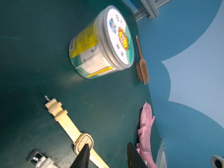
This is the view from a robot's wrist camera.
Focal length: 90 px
In this image, the dial located at <82, 140> sits on the gripper's left.
Along the gripper's pointing direction, the dial located at <82, 140> lies ahead of the fingertips by 4.7 centimeters.
